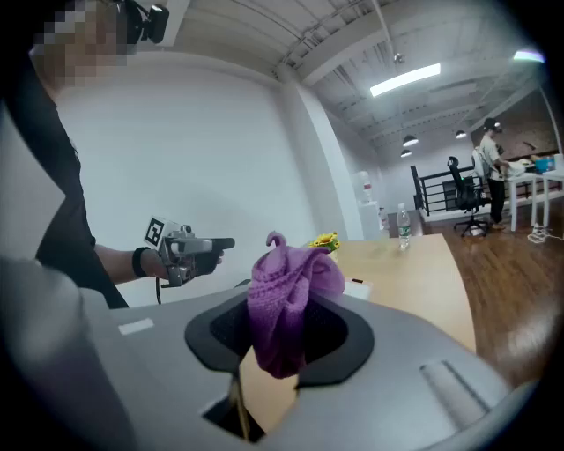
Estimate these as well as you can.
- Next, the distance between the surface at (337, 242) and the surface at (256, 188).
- 68.2 centimetres.
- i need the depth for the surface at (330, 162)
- 124.5 centimetres.
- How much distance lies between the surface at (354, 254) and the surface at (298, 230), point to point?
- 57.2 centimetres.
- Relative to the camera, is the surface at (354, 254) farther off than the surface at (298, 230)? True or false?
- False.
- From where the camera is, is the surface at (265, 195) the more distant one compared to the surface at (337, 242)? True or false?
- True.
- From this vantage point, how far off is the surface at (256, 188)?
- 97.9 centimetres.
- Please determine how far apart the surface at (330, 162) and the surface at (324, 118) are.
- 72.7 centimetres.
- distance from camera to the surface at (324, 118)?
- 139.2 centimetres.
